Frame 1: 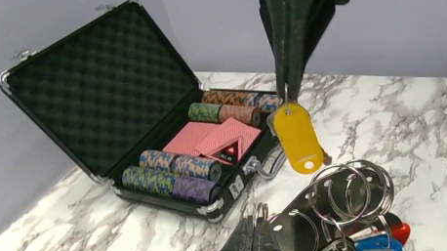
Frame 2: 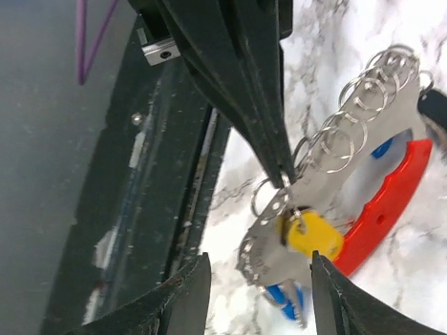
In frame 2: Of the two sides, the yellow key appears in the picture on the right.
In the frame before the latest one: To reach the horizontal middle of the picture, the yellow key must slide left.
